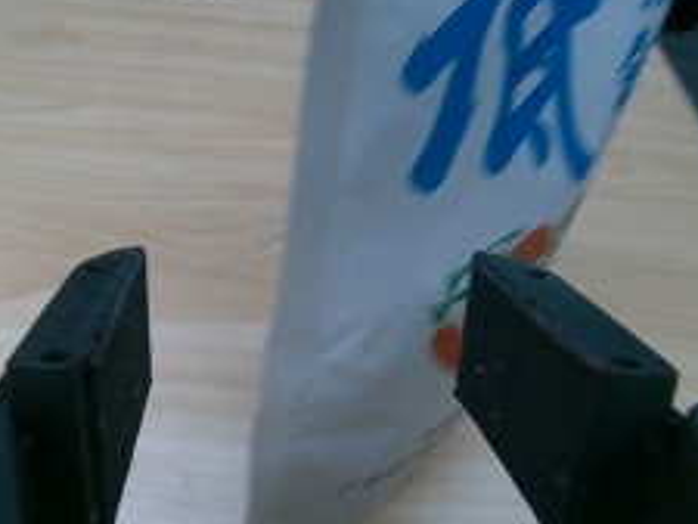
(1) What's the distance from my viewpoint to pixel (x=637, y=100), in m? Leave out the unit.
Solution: 0.340
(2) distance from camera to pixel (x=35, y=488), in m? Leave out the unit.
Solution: 0.067
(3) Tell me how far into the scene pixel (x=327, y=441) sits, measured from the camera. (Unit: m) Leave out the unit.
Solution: 0.139
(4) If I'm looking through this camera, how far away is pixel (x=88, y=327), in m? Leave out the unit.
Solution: 0.075
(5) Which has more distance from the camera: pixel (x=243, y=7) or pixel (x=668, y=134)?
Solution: pixel (x=243, y=7)
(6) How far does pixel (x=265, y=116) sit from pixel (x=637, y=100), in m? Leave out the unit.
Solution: 0.176
